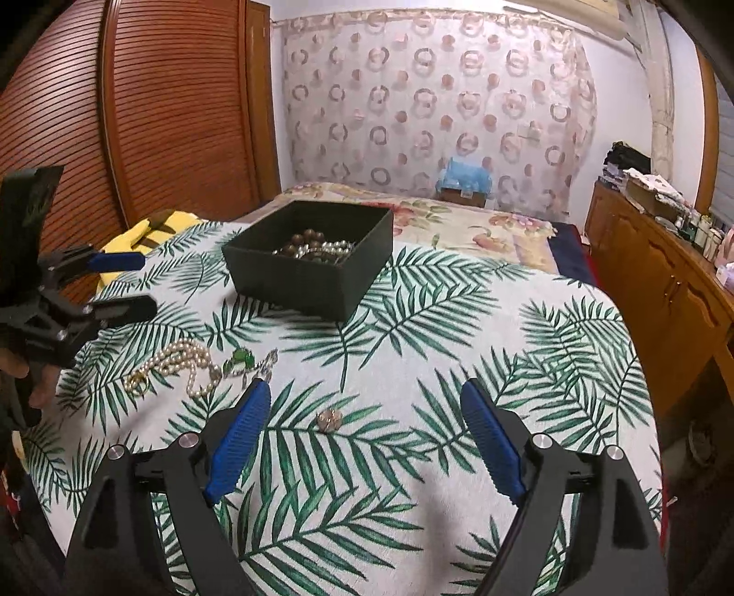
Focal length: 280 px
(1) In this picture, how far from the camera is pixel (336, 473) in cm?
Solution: 13.9 cm
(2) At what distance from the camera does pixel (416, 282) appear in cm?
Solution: 27.6 cm
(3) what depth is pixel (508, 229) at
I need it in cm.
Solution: 105.8 cm
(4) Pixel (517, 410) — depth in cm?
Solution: 16.2 cm
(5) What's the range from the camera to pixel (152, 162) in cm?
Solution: 67.9 cm
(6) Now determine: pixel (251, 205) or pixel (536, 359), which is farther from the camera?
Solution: pixel (251, 205)
